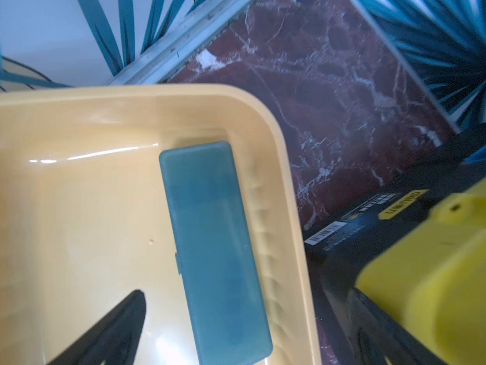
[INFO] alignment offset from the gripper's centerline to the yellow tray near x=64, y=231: left by 16 cm; down by 3 cm
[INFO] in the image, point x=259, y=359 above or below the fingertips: below
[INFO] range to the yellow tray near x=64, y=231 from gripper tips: 19 cm
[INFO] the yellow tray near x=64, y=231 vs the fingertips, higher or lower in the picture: higher
